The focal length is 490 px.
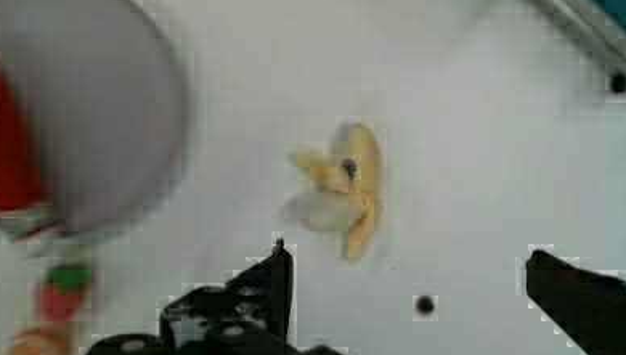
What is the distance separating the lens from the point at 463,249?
47.5cm

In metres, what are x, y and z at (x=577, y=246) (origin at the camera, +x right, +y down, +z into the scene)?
(0.250, 0.065, 0.473)

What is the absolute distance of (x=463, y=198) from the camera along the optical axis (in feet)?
1.567

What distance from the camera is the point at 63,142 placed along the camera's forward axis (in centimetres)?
45.0

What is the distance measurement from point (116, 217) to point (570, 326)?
42.0cm

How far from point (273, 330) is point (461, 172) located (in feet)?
1.303

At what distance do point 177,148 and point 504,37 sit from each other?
0.336 m

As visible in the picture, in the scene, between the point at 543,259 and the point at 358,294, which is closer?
the point at 543,259

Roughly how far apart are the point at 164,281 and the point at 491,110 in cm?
35.5

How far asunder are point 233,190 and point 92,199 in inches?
5.11

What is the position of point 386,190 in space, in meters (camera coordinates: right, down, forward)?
(0.070, 0.012, 0.479)

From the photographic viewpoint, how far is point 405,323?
1.546 ft

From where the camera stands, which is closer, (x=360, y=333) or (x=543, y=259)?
(x=543, y=259)

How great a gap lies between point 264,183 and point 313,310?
0.425ft

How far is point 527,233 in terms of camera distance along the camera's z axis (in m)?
0.474

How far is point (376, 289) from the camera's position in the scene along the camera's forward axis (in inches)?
18.61

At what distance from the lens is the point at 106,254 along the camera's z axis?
1.562 ft

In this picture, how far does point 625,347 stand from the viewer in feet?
0.396

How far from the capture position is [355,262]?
474 mm

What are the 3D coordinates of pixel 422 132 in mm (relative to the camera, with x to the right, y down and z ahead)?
(107, -44, 482)

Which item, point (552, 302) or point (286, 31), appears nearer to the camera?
point (552, 302)
